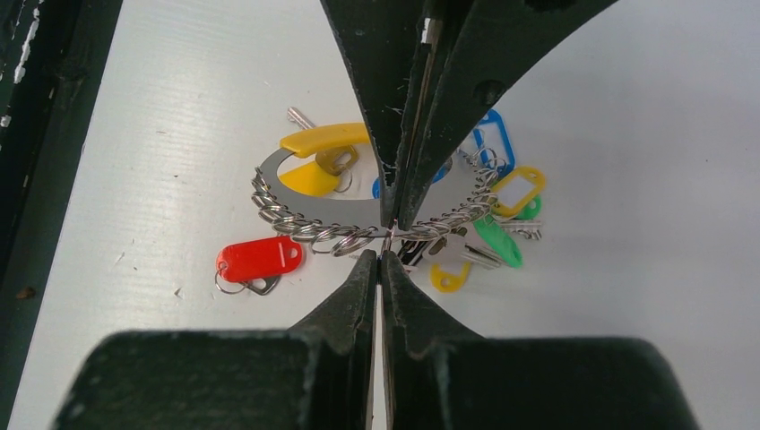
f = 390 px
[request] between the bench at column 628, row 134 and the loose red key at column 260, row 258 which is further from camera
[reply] bench
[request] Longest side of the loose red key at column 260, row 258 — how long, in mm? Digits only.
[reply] 50
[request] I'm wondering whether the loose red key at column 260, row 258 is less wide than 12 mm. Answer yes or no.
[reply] no
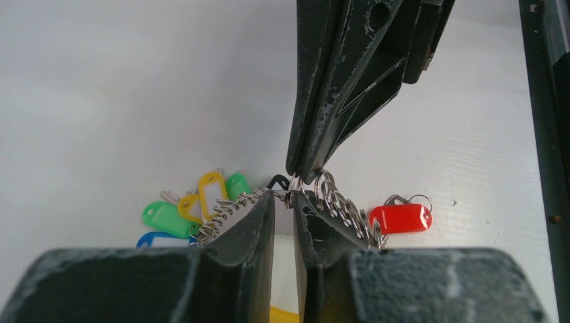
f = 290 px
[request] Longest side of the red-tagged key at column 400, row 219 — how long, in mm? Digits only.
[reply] 50
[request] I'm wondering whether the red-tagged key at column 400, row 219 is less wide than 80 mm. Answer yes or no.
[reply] yes
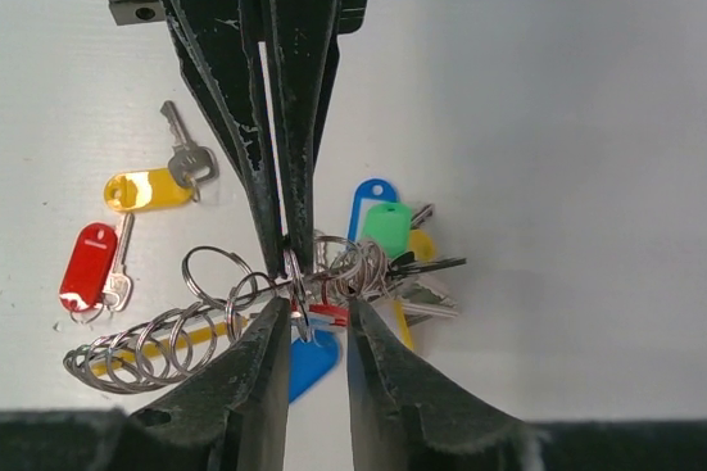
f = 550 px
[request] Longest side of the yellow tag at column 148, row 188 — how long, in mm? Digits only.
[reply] 43
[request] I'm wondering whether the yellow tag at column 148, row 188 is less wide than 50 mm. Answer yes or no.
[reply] yes
